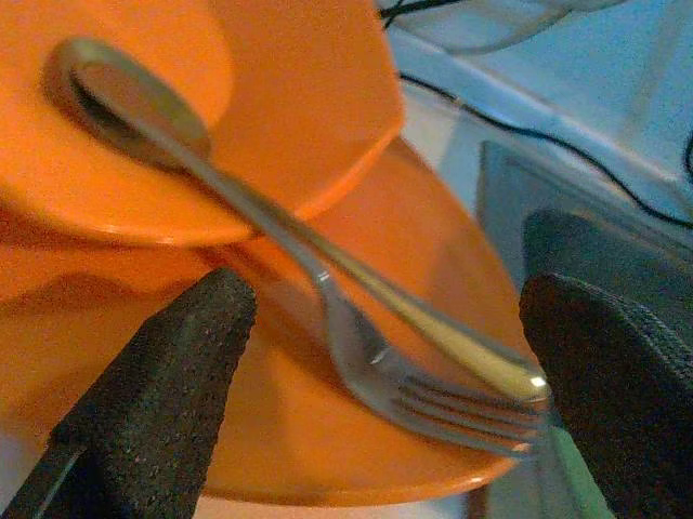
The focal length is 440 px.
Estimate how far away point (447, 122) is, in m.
0.379
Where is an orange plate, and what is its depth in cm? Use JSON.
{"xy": [261, 89], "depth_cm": 19.3}
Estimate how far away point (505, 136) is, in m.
0.409
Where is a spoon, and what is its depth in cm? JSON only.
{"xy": [116, 96], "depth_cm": 13.4}
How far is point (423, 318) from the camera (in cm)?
13.4
